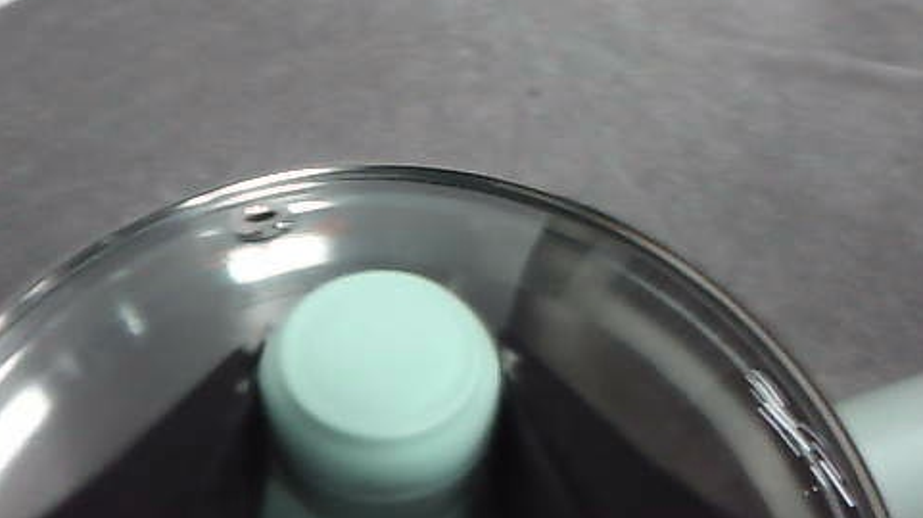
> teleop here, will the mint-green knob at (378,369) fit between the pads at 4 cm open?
yes
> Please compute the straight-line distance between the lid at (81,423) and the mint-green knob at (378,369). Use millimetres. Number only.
74
